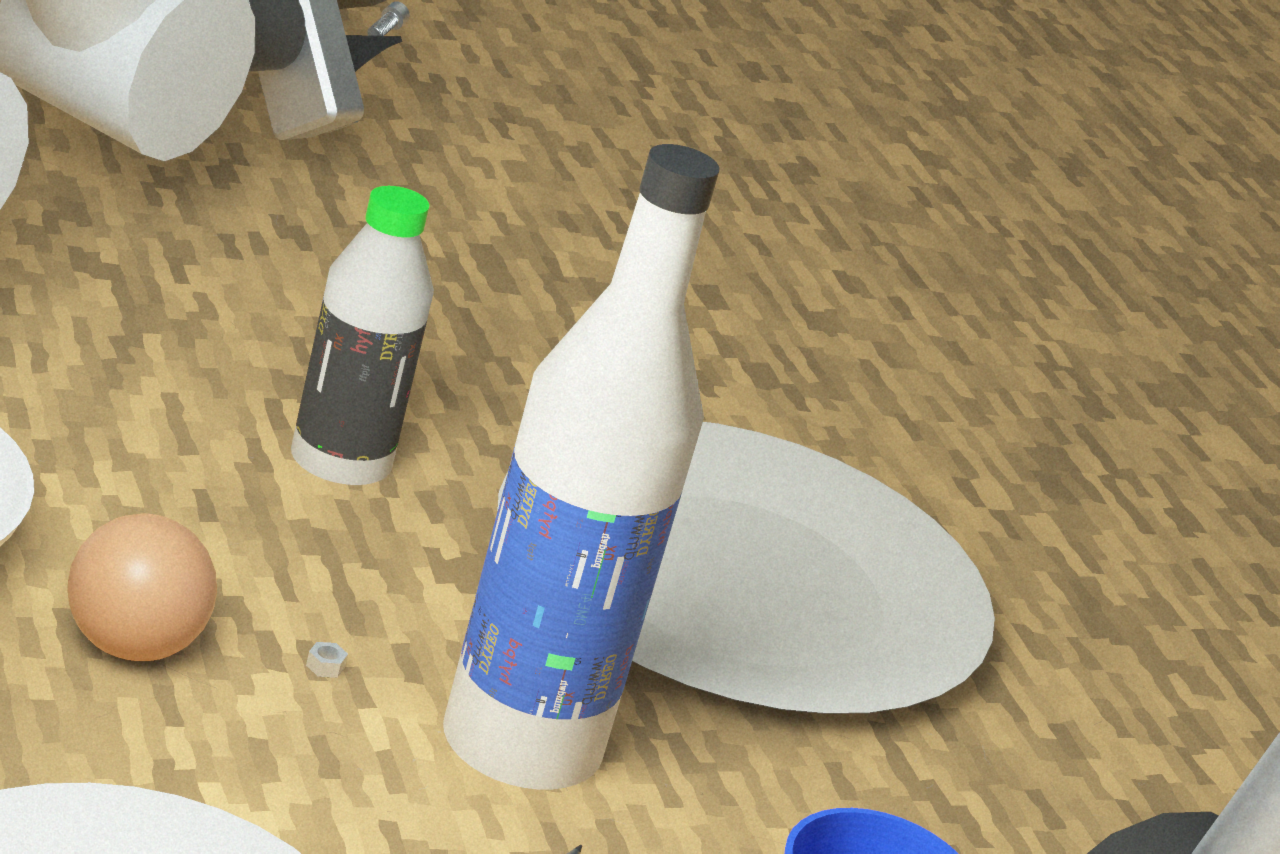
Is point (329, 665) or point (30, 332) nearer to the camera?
point (329, 665)

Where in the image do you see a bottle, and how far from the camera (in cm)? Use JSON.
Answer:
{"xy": [367, 345], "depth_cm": 142.3}

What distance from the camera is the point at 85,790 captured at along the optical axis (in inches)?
46.47

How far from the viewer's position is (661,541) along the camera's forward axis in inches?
48.71

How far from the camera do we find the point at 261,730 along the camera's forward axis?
126.9cm

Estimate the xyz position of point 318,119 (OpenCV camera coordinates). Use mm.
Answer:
(-191, -183, 1682)

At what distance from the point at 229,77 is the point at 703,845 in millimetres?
562

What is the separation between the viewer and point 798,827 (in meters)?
1.16

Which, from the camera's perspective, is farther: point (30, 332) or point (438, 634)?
point (30, 332)

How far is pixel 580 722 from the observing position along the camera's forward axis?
4.161 feet

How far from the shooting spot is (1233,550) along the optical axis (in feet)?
5.37

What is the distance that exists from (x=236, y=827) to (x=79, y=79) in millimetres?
520

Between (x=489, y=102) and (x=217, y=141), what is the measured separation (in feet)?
0.75

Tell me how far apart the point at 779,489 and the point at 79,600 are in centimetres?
43.9

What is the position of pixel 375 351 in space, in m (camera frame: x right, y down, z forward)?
(-0.133, -0.038, 1.425)

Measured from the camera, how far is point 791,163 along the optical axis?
1963 mm

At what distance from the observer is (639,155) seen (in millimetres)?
1912

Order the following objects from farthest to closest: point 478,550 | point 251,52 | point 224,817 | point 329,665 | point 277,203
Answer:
1. point 277,203
2. point 251,52
3. point 478,550
4. point 329,665
5. point 224,817
